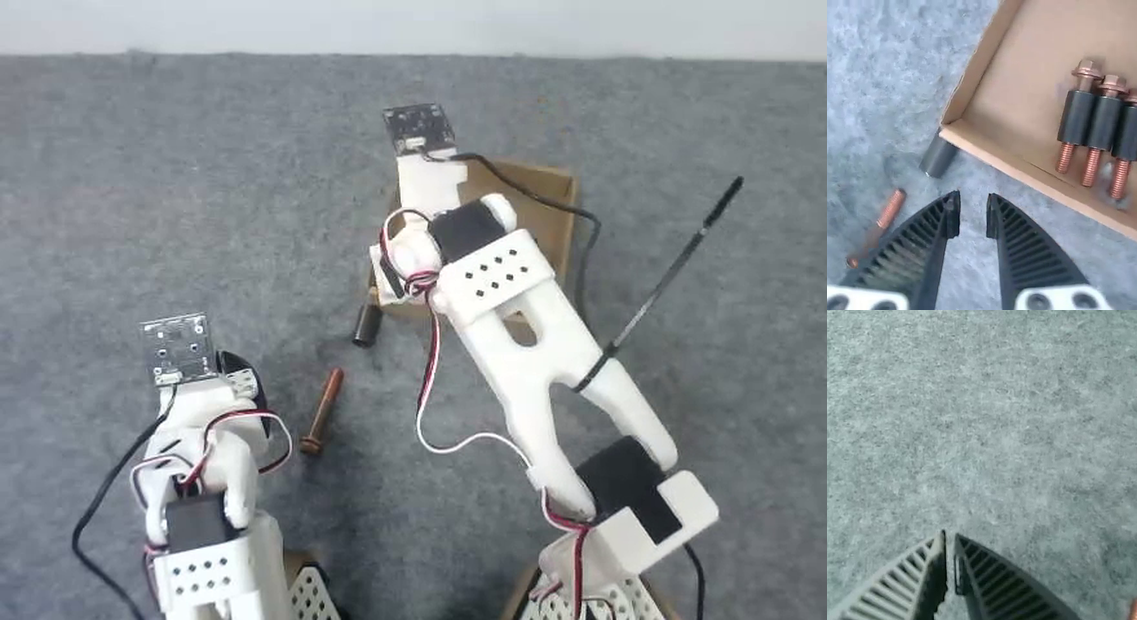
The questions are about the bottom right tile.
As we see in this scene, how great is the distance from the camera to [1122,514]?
7.53 inches

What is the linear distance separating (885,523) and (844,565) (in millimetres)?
26

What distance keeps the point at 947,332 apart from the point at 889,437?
8.1 cm

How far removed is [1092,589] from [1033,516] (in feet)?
0.142

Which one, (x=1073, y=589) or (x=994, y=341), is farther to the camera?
(x=994, y=341)

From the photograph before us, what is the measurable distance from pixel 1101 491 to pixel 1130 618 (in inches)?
2.39

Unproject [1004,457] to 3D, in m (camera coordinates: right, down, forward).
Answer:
(0.012, -0.004, 0.206)

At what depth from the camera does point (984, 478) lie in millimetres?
200

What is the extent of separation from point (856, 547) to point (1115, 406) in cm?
15.6

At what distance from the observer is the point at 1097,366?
0.233 meters

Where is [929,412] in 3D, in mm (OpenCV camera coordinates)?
(-29, -29, 219)

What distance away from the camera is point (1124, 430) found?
21.2cm

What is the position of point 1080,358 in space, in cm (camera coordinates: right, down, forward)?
(5.9, -6.4, 23.7)

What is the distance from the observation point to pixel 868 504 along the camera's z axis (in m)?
0.197

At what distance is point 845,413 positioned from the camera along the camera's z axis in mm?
221

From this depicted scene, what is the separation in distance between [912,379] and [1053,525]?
0.382 feet

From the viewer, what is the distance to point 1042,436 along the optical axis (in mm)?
211

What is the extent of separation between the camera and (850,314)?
257 millimetres

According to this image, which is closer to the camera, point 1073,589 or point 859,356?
point 1073,589

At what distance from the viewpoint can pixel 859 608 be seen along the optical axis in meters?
0.095

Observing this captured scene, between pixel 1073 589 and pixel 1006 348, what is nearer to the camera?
pixel 1073 589
